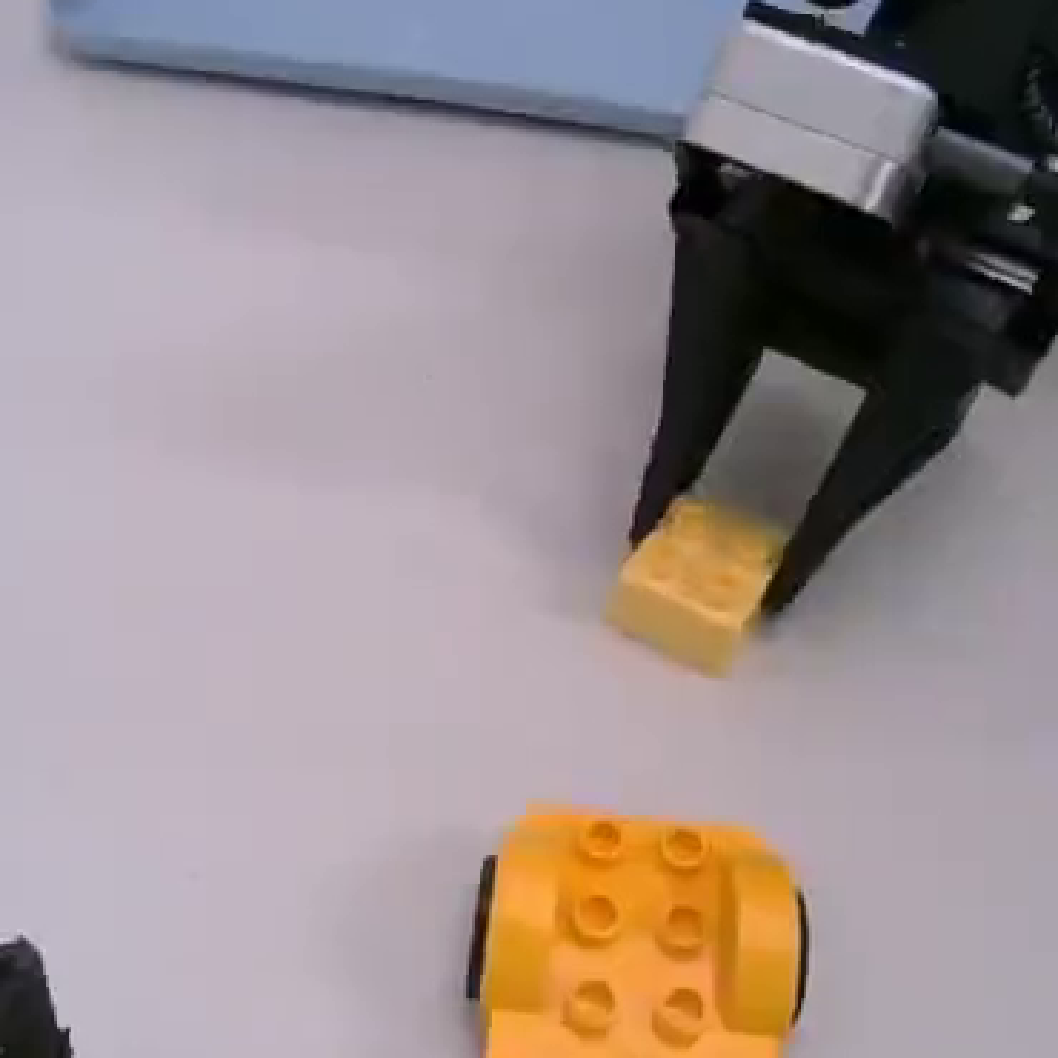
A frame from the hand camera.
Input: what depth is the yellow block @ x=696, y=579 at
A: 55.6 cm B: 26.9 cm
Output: B
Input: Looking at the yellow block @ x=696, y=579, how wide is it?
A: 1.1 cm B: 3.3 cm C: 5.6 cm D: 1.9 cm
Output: B
